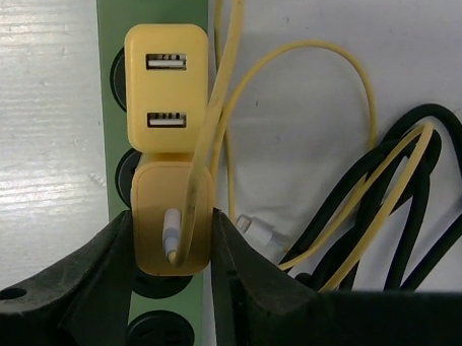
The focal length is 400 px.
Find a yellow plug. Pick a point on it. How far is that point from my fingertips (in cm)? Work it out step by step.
Where the fingertips would meet: at (172, 221), depth ~ 14.9 cm
Yellow plug: at (166, 56), depth ~ 12.3 cm
Ahead = object depth - fingertip depth = 12.3 - 14.9 = -2.6 cm
Right of the fingertips ~ -0.1 cm
Down from the fingertips ~ -5.4 cm
Straight-line distance = sqrt(ahead**2 + right**2 + down**2) = sqrt((-2.6)**2 + (-0.1)**2 + (-5.4)**2) = 6.0 cm
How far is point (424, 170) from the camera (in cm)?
20.6
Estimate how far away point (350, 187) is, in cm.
19.6
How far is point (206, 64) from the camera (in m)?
0.122
